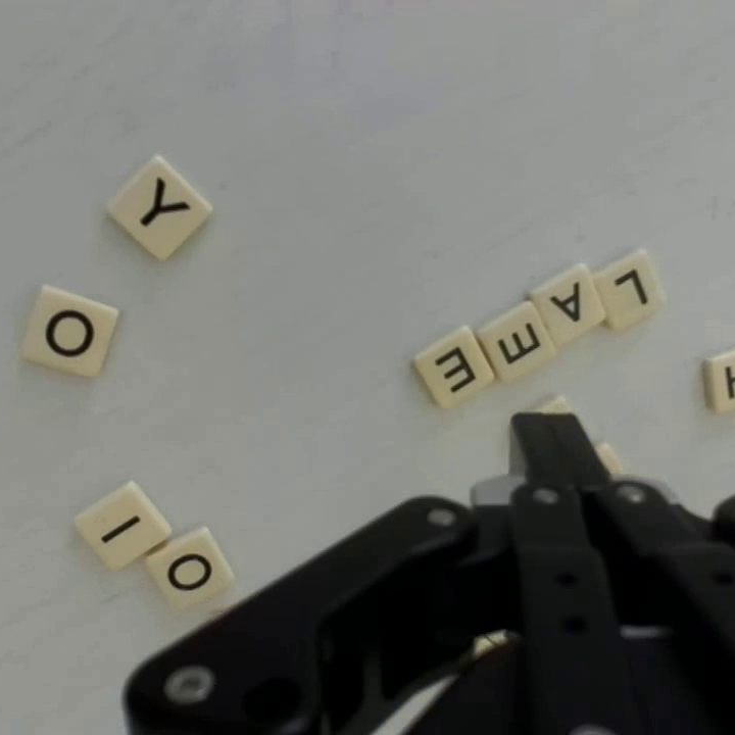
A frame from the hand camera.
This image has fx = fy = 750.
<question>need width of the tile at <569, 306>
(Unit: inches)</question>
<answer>0.7 in.</answer>
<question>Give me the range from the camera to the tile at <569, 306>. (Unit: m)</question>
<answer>0.220 m.</answer>
